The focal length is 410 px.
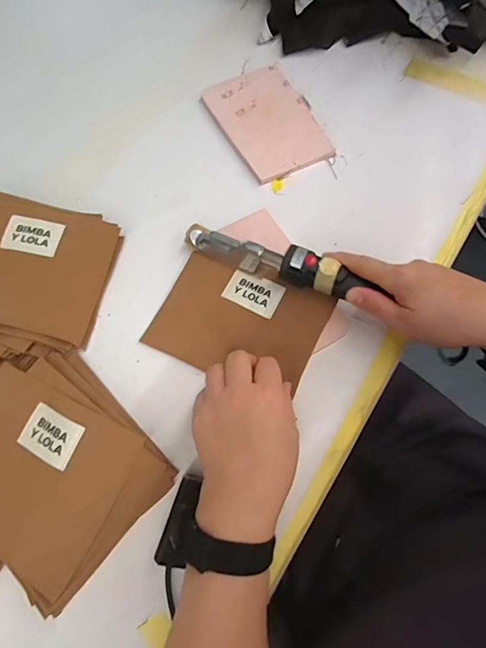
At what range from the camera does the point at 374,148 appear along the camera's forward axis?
52.3 cm

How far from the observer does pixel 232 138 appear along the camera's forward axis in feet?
1.72

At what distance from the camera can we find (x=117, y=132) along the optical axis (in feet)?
1.99

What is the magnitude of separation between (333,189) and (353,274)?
0.16 metres

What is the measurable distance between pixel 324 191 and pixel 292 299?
16.2 cm

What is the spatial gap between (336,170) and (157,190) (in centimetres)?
22.2

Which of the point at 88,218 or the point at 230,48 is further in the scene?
the point at 230,48

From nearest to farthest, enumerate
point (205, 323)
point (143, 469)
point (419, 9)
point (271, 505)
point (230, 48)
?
point (271, 505)
point (143, 469)
point (205, 323)
point (419, 9)
point (230, 48)

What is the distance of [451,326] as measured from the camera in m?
0.34

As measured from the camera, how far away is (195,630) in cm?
28.8

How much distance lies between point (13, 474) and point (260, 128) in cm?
47.7

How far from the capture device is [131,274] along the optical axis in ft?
1.50

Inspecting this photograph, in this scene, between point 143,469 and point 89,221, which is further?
point 89,221

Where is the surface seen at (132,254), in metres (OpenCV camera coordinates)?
(-0.126, -0.079, 0.465)

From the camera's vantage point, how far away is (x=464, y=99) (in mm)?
539

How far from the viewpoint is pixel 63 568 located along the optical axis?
32.8 cm

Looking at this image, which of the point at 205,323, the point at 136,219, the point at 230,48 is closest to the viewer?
the point at 205,323

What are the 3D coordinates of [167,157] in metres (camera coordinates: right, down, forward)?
(-0.097, -0.213, 0.520)

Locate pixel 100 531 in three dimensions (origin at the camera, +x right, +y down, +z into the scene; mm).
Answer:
(-119, 174, 342)

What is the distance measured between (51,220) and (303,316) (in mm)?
293

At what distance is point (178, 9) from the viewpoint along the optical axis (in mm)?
712

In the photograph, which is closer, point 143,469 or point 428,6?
point 143,469
